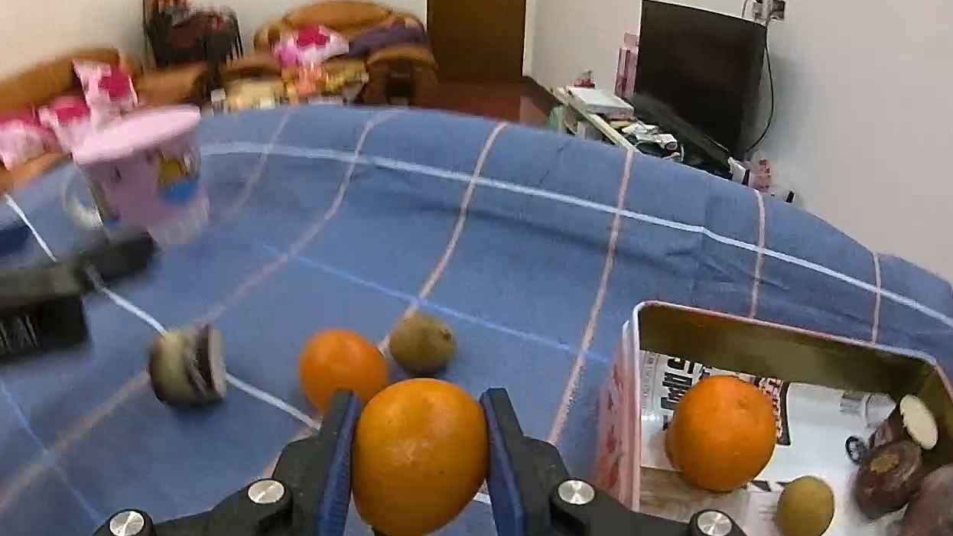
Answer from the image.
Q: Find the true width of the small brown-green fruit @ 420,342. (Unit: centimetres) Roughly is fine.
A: I'd say 3 cm.
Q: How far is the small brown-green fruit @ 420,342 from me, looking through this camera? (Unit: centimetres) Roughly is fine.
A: 20 cm or so.
